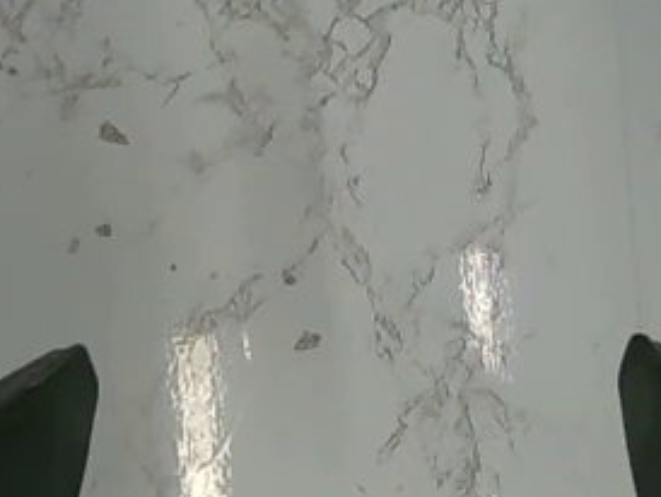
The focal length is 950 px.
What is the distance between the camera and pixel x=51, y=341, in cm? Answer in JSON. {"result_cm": 31.9}
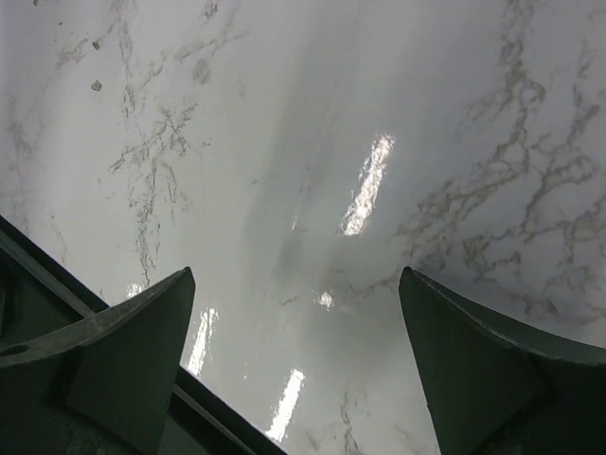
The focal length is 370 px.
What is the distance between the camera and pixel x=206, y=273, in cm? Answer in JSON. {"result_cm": 20.9}
